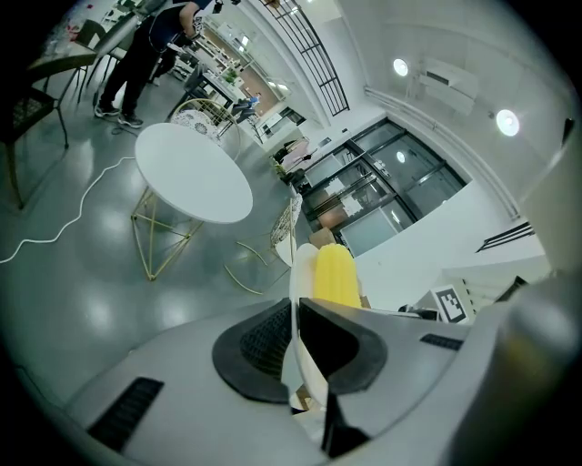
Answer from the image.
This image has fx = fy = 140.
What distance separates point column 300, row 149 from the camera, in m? 4.109 m.
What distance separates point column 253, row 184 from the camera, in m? 2.382 m.
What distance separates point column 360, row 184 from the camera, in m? 3.668 m.
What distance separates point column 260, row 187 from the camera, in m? 2.595 m.
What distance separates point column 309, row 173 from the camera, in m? 4.571 m.
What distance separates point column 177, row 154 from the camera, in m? 0.334 m.
